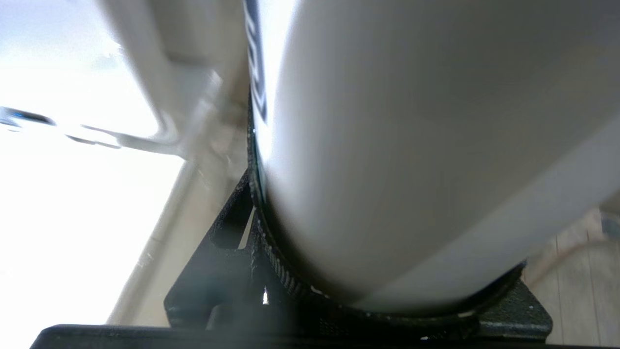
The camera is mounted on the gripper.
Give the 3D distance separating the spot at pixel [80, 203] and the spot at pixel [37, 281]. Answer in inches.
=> 2.3 inches
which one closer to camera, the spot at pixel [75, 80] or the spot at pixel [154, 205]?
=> the spot at pixel [75, 80]
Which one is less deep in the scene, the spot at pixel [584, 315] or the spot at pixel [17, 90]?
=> the spot at pixel [17, 90]
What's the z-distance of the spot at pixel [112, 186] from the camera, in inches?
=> 9.6 inches
